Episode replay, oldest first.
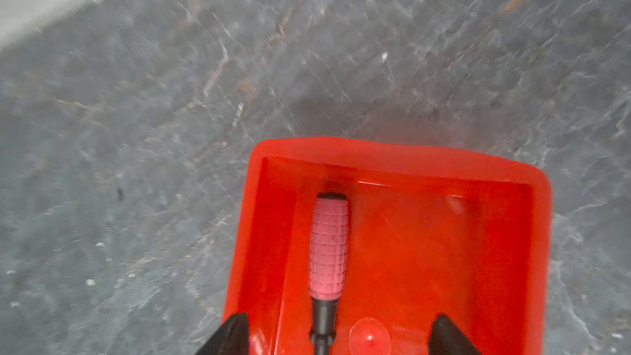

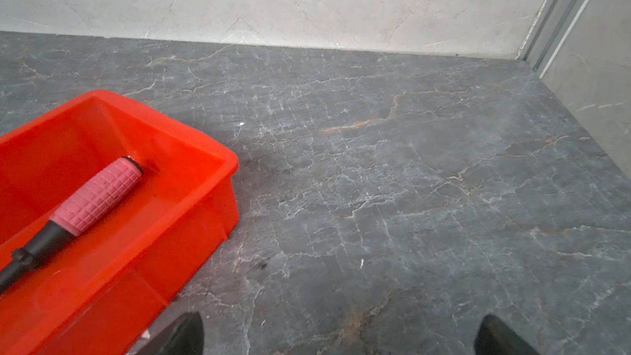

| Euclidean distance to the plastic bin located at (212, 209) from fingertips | 0.112 m |
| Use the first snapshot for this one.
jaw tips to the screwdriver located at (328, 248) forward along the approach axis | 0.062 m |
